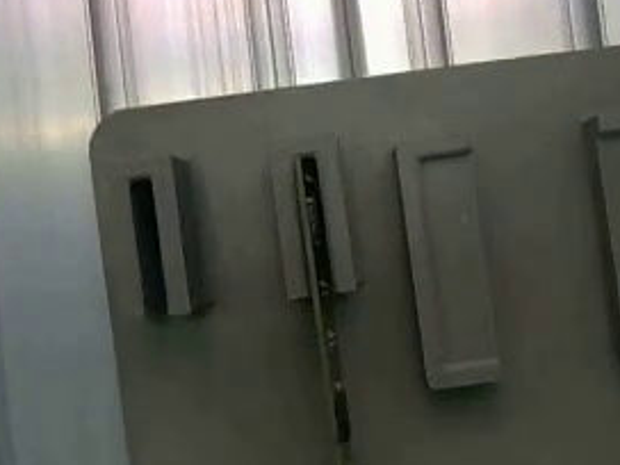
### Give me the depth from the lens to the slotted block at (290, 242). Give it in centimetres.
~21.2 cm

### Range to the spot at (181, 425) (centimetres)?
~22.1 cm

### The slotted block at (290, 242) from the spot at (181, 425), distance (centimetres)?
~5.2 cm

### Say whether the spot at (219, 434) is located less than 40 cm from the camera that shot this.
Yes

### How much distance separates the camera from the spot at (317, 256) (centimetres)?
~20.7 cm

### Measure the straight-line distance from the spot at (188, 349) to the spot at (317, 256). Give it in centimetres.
~4.1 cm

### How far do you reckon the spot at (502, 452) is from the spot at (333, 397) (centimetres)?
~4.3 cm

